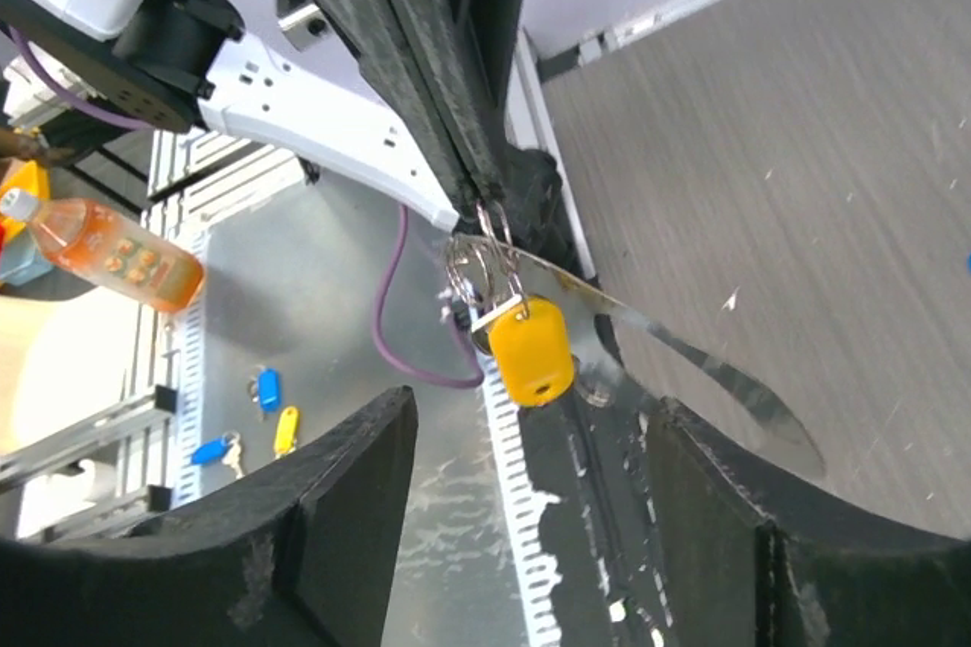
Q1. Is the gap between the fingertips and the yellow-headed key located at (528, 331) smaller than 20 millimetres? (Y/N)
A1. N

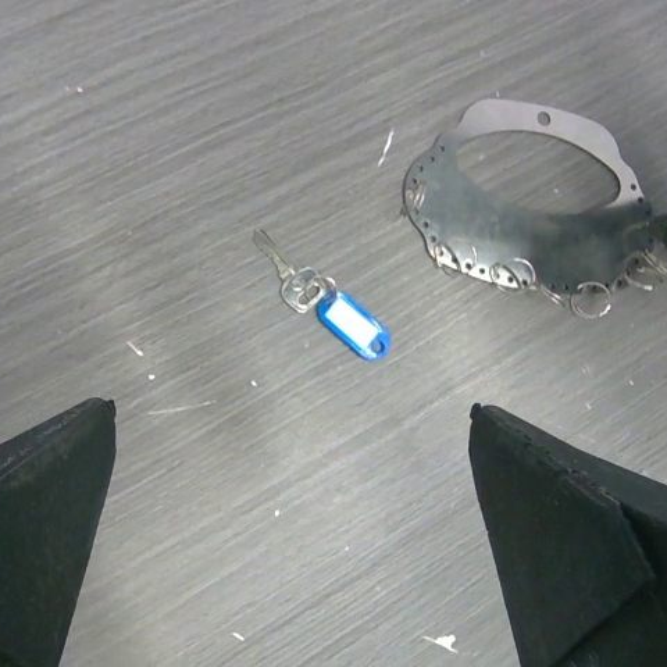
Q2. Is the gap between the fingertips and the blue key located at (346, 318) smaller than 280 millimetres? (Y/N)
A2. Y

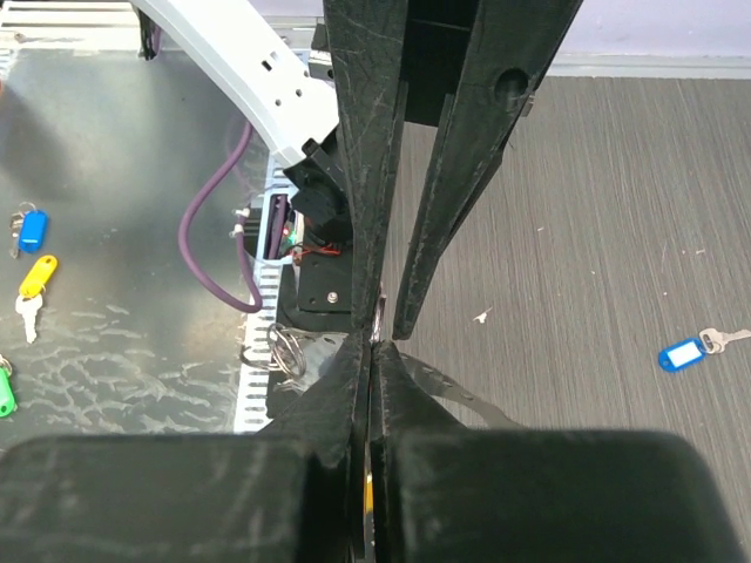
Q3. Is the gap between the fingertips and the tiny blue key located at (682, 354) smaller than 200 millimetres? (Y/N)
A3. N

